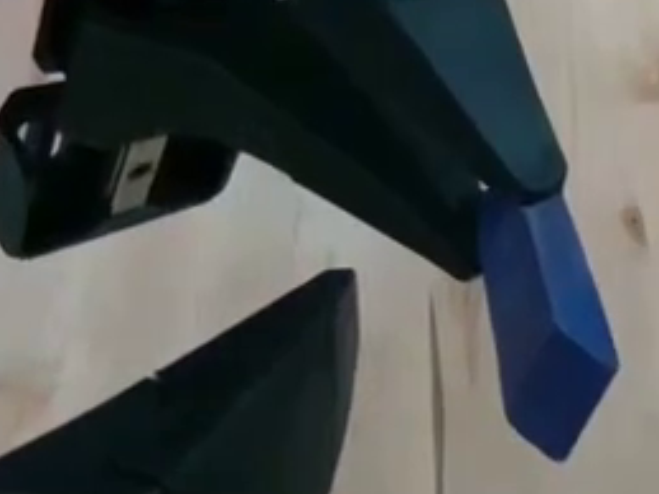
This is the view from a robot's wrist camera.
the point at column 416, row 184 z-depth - 13.6 centimeters
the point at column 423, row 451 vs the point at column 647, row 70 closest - the point at column 423, row 451
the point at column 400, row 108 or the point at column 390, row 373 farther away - the point at column 390, row 373
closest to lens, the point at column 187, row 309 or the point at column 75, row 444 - the point at column 75, row 444
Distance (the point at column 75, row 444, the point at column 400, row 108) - 7.1 centimeters
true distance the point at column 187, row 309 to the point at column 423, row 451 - 10.8 centimeters
